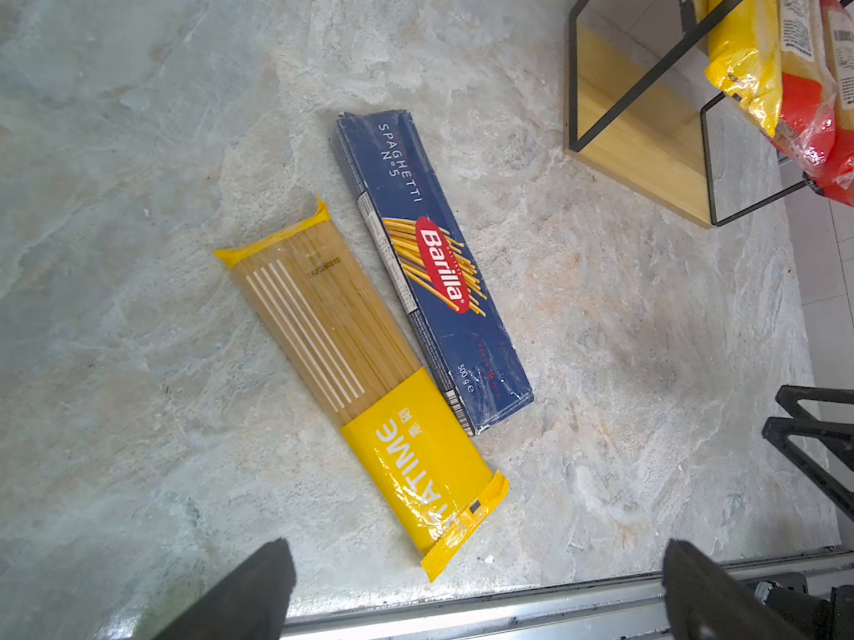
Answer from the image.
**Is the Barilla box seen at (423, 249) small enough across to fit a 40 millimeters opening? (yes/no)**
no

